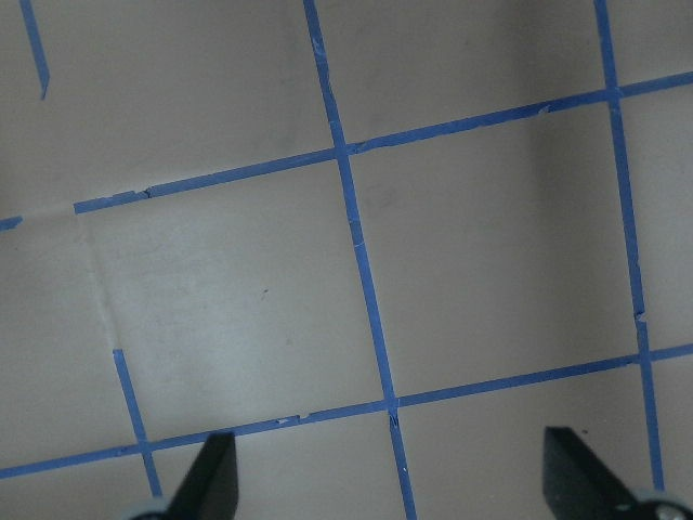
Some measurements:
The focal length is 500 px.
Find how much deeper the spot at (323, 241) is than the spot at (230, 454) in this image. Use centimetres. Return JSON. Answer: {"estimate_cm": 31.8}
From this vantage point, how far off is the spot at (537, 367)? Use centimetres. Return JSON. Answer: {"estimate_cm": 46.7}
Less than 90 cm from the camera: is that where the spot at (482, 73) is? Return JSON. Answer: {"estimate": true}
